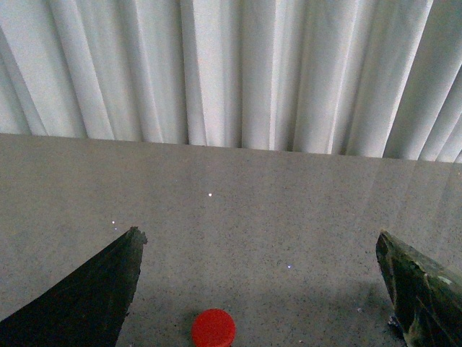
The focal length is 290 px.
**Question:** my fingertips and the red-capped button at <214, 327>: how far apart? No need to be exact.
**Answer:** 18 cm.

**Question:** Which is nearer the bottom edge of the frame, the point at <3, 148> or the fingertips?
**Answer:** The fingertips.

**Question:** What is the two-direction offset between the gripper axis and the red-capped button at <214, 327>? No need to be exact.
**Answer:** Left 2 cm and down 16 cm.

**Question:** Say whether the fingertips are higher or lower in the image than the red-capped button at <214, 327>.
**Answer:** Higher.

